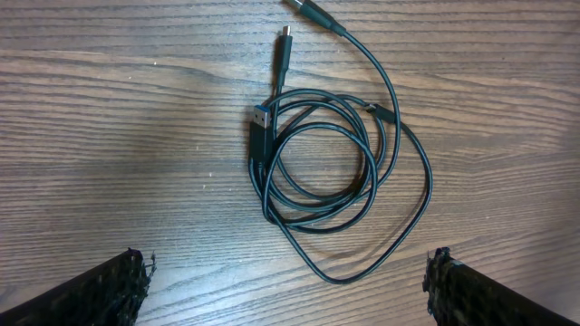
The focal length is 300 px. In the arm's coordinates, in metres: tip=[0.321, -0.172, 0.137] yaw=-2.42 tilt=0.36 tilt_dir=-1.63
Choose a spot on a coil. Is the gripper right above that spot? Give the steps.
Coil: at (265, 181)
Where the gripper would land: (242, 169)
Gap right in the image ≈ 0.016 m
Gap up in the image ≈ -0.006 m
Image right, in the arm's axes = (cos(yaw), sin(yaw)) = (cos(-2.42), sin(-2.42)) = (-0.751, -0.661)
Image up, in the arm's axes = (-sin(yaw), cos(yaw)) = (0.661, -0.751)
Move = gap right * image right + gap up * image up = 0.016 * (-0.751, -0.661) + (-0.006) * (0.661, -0.751) = (-0.016, -0.006) m
Target = tip + move = (0.321, -0.172) + (-0.016, -0.006) = (0.305, -0.178) m
Length of the move = sqrt((-0.016)^2 + (-0.006)^2) = 0.017 m
Lined up (within 0.02 m)? 0.017 < 0.02, so yes
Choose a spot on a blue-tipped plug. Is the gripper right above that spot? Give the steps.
Blue-tipped plug: at (260, 122)
Where the gripper would land: (242, 169)
Gap right in the image ≈ 0.010 m
Gap up in the image ≈ 0.039 m
Image right, in the arm's axes = (cos(yaw), sin(yaw)) = (cos(-2.42), sin(-2.42)) = (-0.751, -0.661)
Image up, in the arm's axes = (-sin(yaw), cos(yaw)) = (0.661, -0.751)
Move = gap right * image right + gap up * image up = 0.010 * (-0.751, -0.661) + 0.039 * (0.661, -0.751) = (0.018, -0.036) m
Target = tip + move = (0.321, -0.172) + (0.018, -0.036) = (0.339, -0.208) m
Length of the move = sqrt(0.018^2 + (-0.036)^2) = 0.040 m
Lined up (within 0.02 m)? 0.040 >= 0.02, so no
